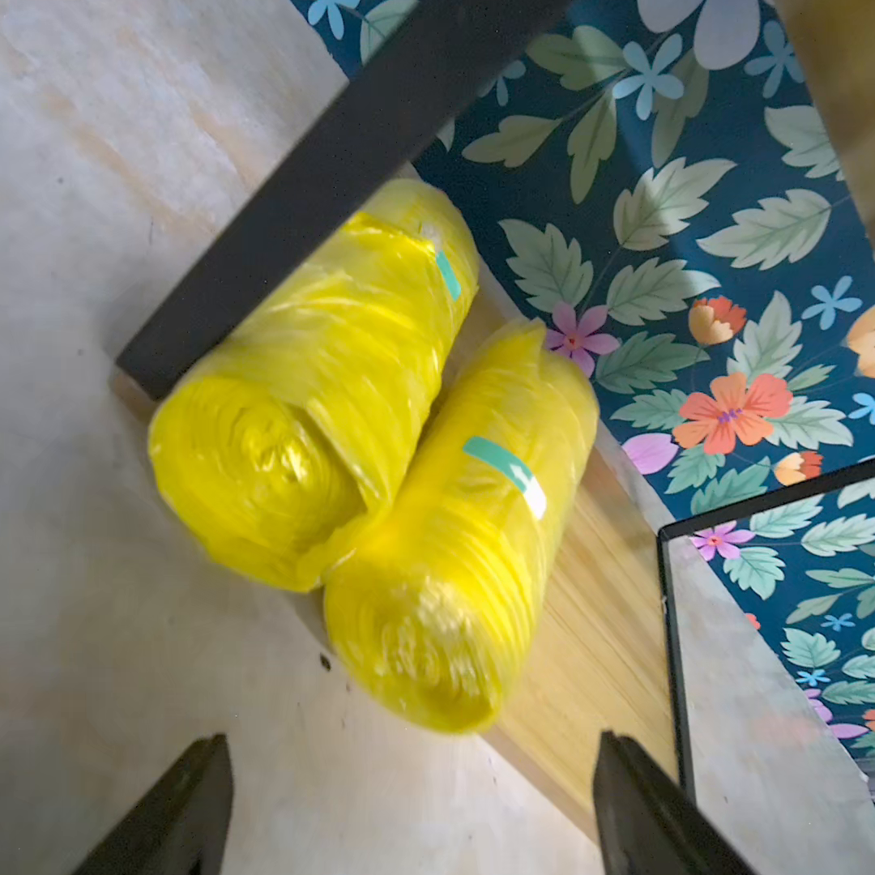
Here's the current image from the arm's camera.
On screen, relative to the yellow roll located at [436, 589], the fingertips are lower.
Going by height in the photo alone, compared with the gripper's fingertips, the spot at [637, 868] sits lower.
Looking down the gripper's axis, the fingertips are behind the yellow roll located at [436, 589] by 3.1 centimetres.
